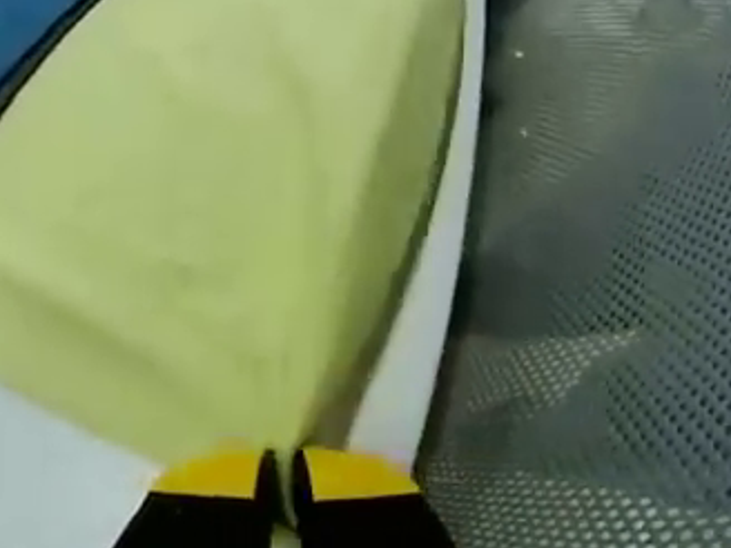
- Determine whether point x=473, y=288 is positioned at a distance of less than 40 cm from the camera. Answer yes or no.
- Yes
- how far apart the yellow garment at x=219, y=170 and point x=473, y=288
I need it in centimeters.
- About 11.5 cm.
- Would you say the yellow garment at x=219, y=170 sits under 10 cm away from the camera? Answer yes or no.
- No
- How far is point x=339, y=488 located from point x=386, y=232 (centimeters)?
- Looks like 10.6 cm.
